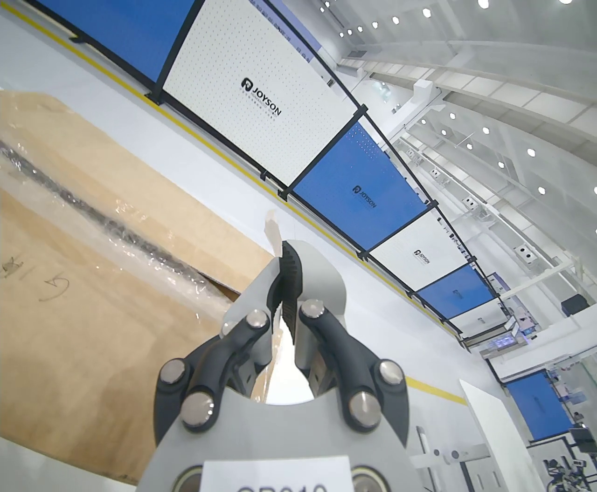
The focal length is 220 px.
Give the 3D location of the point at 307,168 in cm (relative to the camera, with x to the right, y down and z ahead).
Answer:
(16.9, -86.1, 246.4)

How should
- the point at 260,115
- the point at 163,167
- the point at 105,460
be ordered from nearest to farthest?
the point at 105,460 → the point at 163,167 → the point at 260,115

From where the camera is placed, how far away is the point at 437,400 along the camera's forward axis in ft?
7.265

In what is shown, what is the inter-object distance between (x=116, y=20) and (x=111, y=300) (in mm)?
2559

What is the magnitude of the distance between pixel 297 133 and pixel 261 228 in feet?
3.560

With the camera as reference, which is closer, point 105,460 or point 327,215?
point 105,460

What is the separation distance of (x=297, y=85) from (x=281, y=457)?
7.851ft

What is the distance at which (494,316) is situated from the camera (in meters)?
4.816

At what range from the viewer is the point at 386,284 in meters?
3.214

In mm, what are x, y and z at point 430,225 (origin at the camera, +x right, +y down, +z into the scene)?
(1923, -306, 3049)

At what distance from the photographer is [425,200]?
2.794 meters

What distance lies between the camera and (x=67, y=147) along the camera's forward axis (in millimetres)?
192

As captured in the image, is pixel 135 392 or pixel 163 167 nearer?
pixel 135 392

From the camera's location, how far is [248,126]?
2.150 metres

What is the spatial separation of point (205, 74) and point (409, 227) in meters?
2.934

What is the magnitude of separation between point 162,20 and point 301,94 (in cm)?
120.8

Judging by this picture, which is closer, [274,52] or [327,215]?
[274,52]

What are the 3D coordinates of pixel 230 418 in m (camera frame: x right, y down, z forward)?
(-0.016, 0.044, 0.058)

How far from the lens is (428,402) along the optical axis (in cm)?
207.3

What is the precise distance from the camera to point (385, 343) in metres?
2.188

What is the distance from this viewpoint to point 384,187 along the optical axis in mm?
2652

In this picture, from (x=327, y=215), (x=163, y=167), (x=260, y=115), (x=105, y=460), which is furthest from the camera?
(x=327, y=215)

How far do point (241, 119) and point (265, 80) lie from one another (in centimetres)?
40.4
